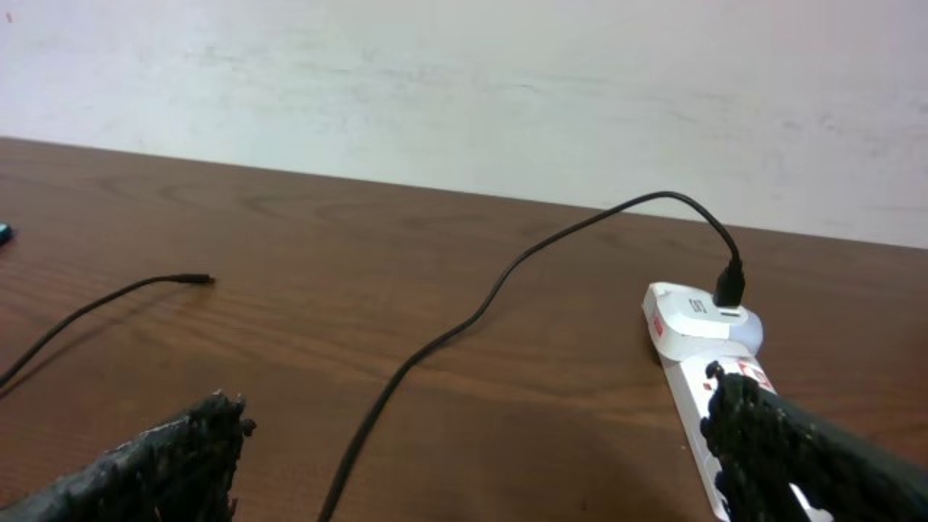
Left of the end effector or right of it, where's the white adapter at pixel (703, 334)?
Right, judging by the image.

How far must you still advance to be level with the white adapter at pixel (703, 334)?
191 mm from the fingertips.

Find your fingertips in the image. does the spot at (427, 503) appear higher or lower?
In the image, the spot at (427, 503) appears lower than the fingertips.

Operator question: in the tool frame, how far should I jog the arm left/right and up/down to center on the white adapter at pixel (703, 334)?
It's 161 mm right and 103 mm down.

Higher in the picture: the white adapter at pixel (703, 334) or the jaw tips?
In the picture, the white adapter at pixel (703, 334) appears higher than the jaw tips.

